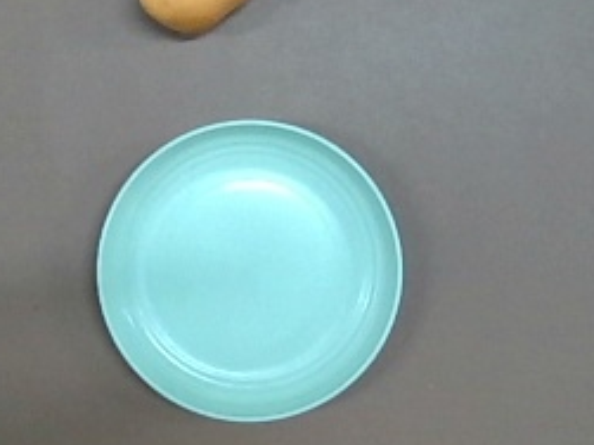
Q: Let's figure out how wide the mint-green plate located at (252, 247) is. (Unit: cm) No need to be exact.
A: 20 cm
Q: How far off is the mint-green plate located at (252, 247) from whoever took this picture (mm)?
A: 605 mm
